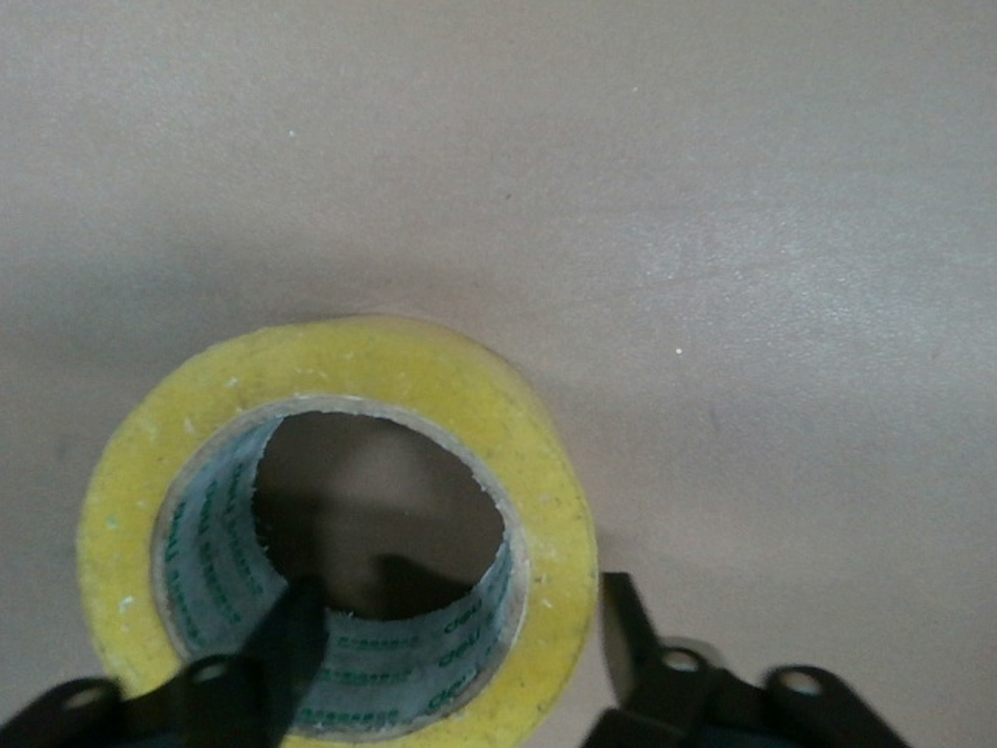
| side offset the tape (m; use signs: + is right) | -0.061 |
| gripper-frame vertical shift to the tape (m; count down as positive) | -0.019 |
